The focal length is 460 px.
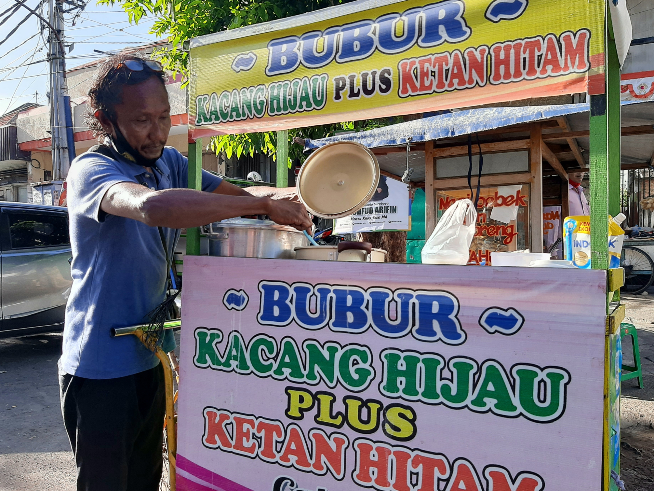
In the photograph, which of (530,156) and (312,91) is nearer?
(312,91)

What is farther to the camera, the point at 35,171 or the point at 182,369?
the point at 35,171

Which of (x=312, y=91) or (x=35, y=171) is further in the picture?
(x=35, y=171)

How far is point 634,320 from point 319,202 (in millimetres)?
6322

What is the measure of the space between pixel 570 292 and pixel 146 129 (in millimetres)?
1418

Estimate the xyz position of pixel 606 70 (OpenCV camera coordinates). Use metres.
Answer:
(0.72, -0.45, 1.17)

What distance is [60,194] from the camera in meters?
10.7

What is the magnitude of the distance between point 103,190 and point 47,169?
16.5 m

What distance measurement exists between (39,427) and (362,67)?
3.54 m

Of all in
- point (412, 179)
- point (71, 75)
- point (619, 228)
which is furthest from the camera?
point (71, 75)

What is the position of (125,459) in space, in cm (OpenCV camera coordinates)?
(-69, 73, 160)

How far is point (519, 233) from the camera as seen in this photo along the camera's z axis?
4630 millimetres

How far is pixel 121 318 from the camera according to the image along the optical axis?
1.58m

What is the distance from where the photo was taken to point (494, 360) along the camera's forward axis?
122 centimetres

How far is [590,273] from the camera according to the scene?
3.65ft

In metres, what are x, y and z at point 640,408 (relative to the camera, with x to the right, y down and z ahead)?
(2.35, 1.22, 3.41)

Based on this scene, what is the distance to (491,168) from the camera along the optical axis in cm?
470

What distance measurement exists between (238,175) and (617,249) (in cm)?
1163

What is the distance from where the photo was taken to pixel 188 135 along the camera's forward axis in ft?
5.73

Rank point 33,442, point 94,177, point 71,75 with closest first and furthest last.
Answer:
1. point 94,177
2. point 33,442
3. point 71,75

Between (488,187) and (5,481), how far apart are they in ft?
14.8

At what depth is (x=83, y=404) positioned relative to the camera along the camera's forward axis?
1552 mm

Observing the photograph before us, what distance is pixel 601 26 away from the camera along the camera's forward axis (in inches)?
46.0
